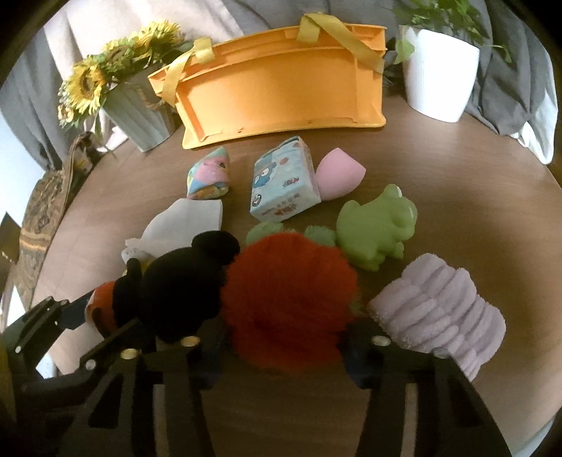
Q: Next: the fluffy red pompom toy seen at (x=288, y=302) or the white cloth seen at (x=186, y=221), which is closer to the camera?
A: fluffy red pompom toy
Q: ok so point (x=418, y=280) and the pink sponge seen at (x=339, y=172), which one is further away from the camera in this shot
A: pink sponge seen at (x=339, y=172)
Q: What's the depth to the blue tissue pack seen at (x=284, y=183)? Report lengths in centimeters. Digits only.
A: 15.7
Q: I need the actual distance from the pastel pouch seen at (x=210, y=174) to the green frog seen at (x=379, y=225), not the on-screen one. Report lengths in centimeters. Digits only.
A: 14.7
